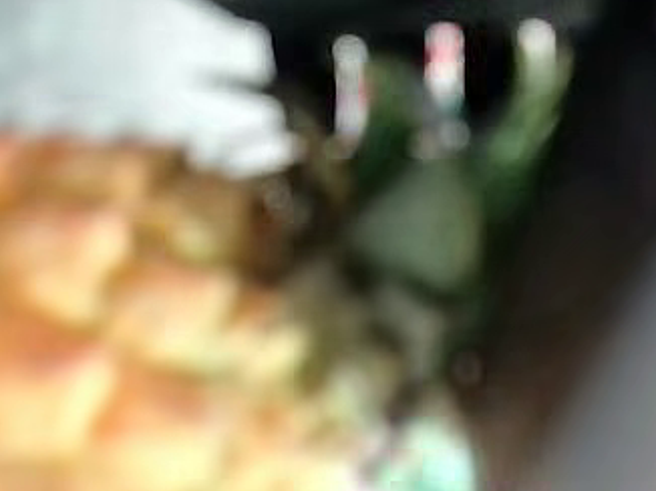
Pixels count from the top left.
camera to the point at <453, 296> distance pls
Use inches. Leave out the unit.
3.2
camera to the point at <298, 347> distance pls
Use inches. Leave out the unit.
3.8
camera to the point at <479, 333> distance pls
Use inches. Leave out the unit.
2.9
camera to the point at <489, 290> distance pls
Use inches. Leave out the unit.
2.9
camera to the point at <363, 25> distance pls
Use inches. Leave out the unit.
2.6
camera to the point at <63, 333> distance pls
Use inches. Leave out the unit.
3.0
